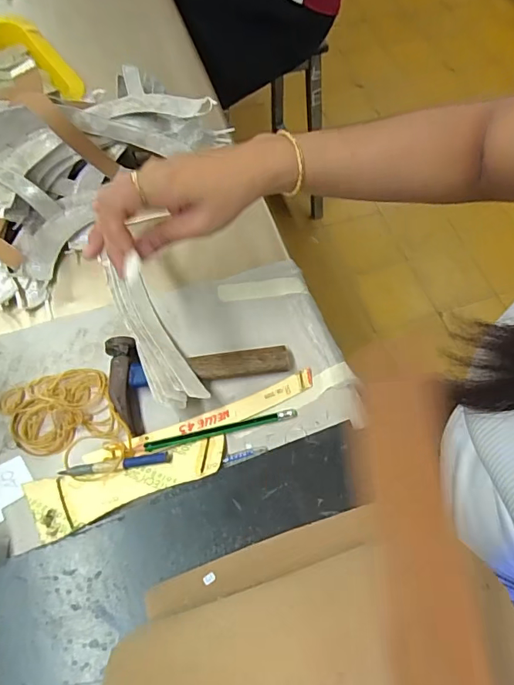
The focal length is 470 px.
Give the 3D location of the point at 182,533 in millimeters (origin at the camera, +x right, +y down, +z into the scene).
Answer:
(-52, 137, 333)

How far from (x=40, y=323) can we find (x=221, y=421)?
206 mm

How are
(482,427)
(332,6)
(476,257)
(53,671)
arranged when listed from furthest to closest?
(476,257) > (332,6) > (53,671) > (482,427)

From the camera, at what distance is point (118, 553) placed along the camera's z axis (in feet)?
1.08

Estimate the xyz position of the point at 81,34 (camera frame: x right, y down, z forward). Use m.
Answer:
(-0.260, -0.460, 0.743)

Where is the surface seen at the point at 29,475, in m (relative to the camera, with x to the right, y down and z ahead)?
(-0.188, 0.112, 0.398)

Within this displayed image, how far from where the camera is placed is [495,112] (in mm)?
361

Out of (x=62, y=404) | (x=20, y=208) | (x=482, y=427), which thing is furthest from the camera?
(x=20, y=208)

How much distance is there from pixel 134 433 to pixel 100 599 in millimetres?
131

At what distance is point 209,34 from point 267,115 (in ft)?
3.16

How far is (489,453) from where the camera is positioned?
9.75 inches

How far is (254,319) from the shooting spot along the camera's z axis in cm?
46.6

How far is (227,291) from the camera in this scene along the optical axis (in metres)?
0.48

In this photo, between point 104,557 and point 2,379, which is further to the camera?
point 2,379

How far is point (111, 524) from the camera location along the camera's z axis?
1.109 ft

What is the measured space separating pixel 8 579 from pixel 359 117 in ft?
6.14

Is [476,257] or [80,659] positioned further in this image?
[476,257]

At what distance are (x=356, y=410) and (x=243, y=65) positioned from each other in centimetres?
80.9

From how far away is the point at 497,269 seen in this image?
1.34 m

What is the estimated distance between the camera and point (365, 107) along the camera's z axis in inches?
70.38

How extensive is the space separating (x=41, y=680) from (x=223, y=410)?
0.723ft

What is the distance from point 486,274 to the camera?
1.35 m

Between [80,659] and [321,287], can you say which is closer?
[80,659]
